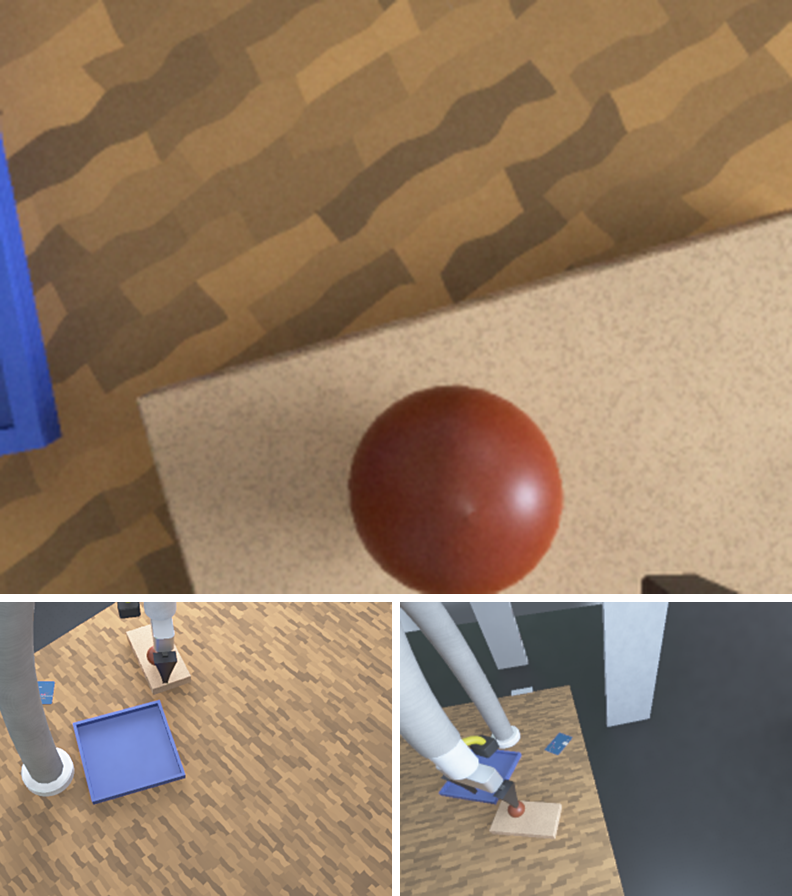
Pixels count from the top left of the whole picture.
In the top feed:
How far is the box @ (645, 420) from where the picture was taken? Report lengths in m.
about 0.187 meters
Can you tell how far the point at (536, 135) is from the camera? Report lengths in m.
about 0.206 meters
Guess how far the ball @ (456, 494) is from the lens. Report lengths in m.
about 0.143 meters
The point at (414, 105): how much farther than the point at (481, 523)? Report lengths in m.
about 0.061 meters
